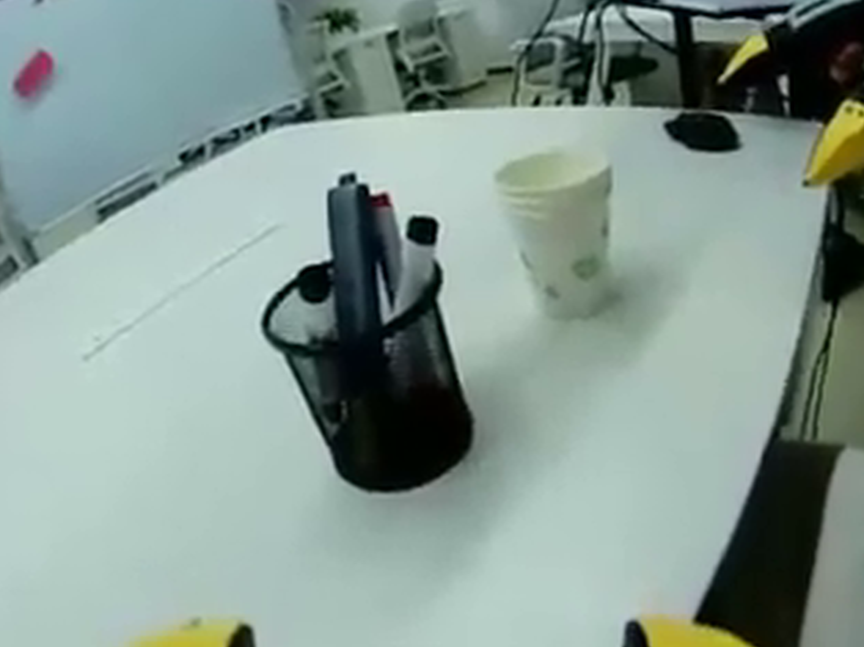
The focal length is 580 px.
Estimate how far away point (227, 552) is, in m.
0.283
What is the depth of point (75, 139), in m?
1.111
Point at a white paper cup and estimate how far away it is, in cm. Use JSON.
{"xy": [554, 221], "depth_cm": 33.0}
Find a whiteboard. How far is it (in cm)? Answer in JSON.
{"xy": [160, 37], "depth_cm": 118.3}
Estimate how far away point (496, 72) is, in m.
4.827
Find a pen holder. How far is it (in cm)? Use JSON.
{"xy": [389, 406], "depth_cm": 26.2}
